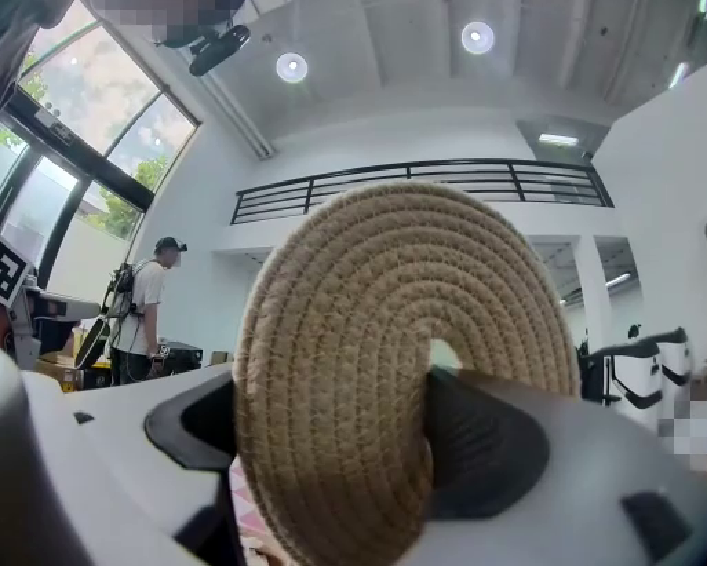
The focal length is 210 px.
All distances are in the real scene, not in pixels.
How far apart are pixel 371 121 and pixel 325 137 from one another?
94.5 cm

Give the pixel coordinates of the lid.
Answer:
[400, 372]

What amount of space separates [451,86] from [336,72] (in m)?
2.381

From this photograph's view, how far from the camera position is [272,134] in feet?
12.381

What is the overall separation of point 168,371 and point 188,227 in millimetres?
2145

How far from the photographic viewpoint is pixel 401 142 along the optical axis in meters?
3.024

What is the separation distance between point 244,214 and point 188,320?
6.889ft

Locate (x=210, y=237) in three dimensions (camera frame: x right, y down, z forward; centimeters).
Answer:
(-246.1, -75.7, 304.9)

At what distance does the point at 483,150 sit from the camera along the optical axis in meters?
2.658

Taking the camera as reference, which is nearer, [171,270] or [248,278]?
[171,270]

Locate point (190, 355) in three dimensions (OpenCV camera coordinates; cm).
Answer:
(-189.5, 90.5, 199.7)

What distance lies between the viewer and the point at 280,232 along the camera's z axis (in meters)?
2.785

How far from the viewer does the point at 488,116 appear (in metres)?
2.738

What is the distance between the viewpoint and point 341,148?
3.317 m

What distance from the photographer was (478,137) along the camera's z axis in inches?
107.54

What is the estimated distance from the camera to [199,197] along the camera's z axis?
2.740m

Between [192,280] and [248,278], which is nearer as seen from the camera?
[192,280]

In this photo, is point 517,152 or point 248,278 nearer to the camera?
point 517,152
